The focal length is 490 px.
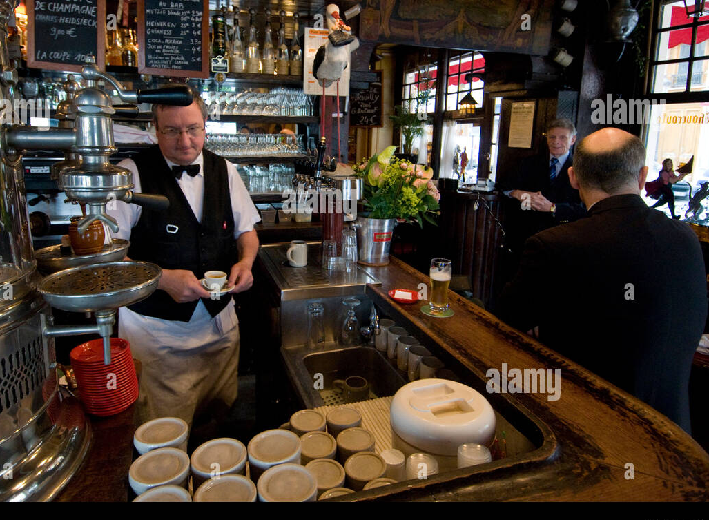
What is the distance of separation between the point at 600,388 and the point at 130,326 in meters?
1.90

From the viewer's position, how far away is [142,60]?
341cm

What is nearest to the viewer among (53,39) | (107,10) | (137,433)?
(137,433)

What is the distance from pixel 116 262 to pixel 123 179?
27 cm

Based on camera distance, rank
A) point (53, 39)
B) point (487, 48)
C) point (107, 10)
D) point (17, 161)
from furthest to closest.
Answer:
point (487, 48), point (107, 10), point (53, 39), point (17, 161)

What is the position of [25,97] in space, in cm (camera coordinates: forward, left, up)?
(106, 76, 38)

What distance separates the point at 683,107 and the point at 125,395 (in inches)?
200

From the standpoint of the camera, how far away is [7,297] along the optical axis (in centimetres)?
81

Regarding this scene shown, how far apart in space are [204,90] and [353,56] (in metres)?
1.32

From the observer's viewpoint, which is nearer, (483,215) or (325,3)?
(325,3)

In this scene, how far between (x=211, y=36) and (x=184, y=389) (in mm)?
2895

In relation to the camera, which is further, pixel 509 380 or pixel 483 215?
pixel 483 215

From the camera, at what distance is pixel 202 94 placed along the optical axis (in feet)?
13.2

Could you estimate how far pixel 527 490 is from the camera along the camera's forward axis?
983mm

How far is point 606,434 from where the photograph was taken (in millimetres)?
1166

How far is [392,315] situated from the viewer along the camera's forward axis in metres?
1.97

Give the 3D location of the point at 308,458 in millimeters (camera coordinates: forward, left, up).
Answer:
(1159, 111, -461)

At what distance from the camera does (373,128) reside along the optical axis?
424 inches

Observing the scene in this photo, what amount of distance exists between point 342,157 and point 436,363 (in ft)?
9.11

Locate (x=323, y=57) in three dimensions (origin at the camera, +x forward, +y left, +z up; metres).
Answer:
(2.33, 0.15, 0.99)

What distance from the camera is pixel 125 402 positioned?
119cm

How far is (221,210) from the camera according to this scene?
2366 millimetres

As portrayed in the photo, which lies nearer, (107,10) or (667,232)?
(667,232)
